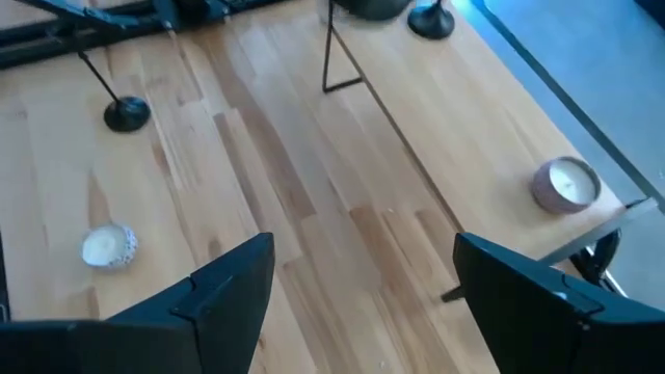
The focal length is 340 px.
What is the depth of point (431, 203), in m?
0.533
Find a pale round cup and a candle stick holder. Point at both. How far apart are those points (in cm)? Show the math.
Pale round cup: at (109, 243), depth ≈ 43.6 cm
Candle stick holder: at (430, 19), depth ≈ 47.6 cm
Offset in the image plane ≈ 53.2 cm
Depth offset = 47.6 − 43.6 = 4.0 cm
Total distance = √(offset in the image plane² + depth offset²) = √(53.2² + 4.0²) = 53.4 cm
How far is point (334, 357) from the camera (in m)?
0.429
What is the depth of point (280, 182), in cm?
52.5
